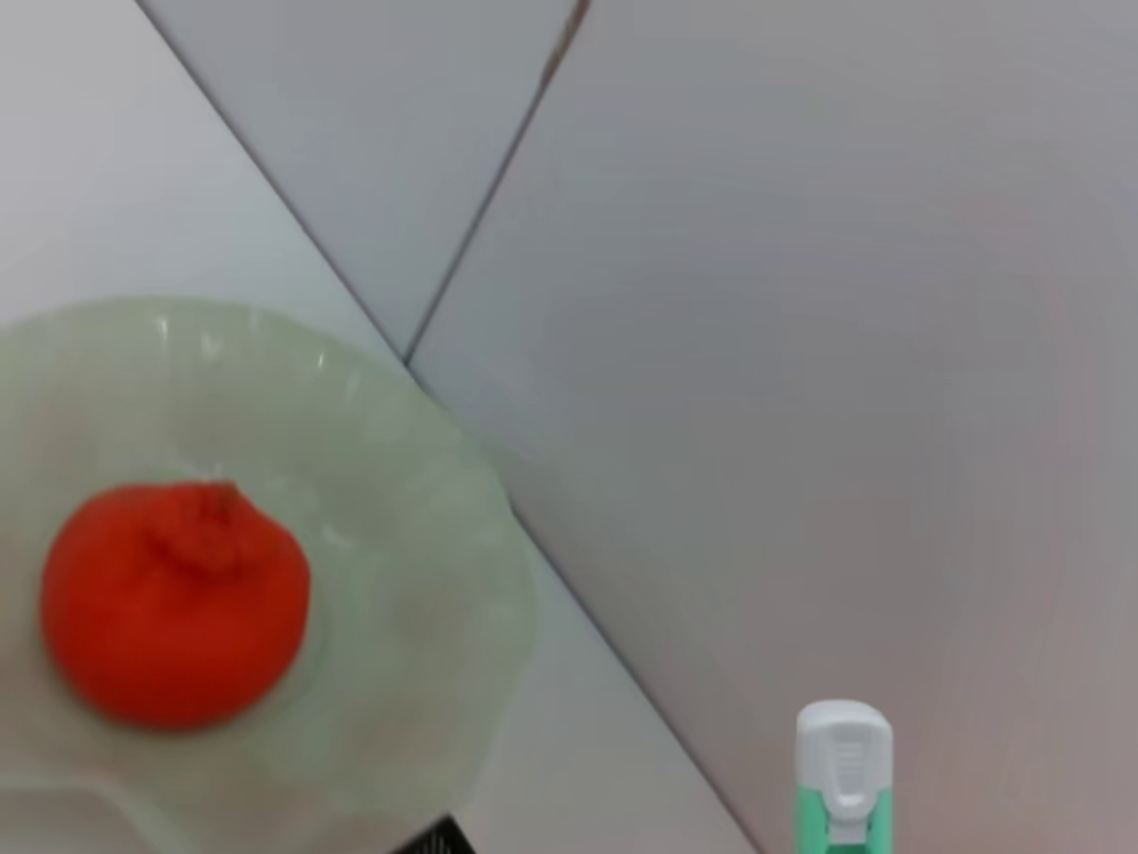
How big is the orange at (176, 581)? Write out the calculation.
True size ≈ 7.9 cm
Opposite edges: (176, 484), (176, 730)
Apparent size = 730 - 484 = 246 px
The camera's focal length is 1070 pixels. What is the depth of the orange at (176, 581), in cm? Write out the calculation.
Distance from the camera = focal length · true size / apparent size = 1070 · 7.9 / 246 = 34.4 cm
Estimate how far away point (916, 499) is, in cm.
36.4
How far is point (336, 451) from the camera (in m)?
0.438
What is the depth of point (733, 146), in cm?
37.9
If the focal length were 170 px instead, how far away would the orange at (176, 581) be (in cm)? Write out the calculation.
Distance from the camera = focal length · true size / apparent size = 170 · 7.9 / 246 = 5.5 cm
